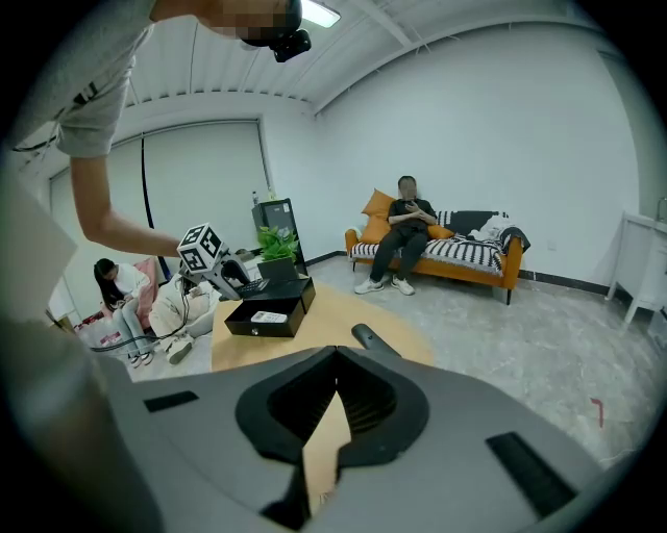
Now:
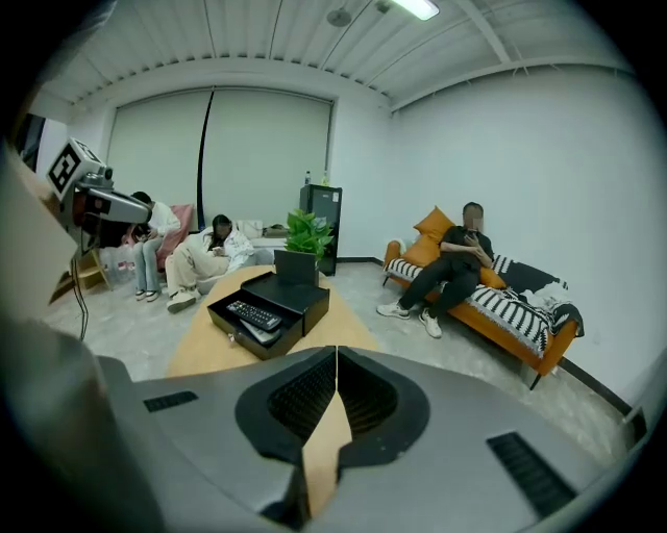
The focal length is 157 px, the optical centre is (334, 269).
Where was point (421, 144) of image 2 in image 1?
[347, 138]
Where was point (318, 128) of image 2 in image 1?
[251, 148]
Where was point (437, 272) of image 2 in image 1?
[391, 242]
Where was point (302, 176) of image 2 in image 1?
[250, 198]
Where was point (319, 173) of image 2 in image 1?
[264, 190]
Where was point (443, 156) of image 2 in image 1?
[369, 144]
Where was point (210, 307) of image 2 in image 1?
[226, 321]
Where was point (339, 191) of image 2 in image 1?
[287, 201]
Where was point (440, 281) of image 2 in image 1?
[397, 249]
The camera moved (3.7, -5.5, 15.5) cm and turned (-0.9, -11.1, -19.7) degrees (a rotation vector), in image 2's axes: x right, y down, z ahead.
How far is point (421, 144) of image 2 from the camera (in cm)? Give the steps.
Match in image 1: (347, 138)
Lens distortion: too large to triangulate
Depth by eye: about 171.5 cm
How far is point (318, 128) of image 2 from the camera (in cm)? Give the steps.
Match in image 1: (251, 148)
Lens distortion: too large to triangulate
Depth by eye: about 186.5 cm
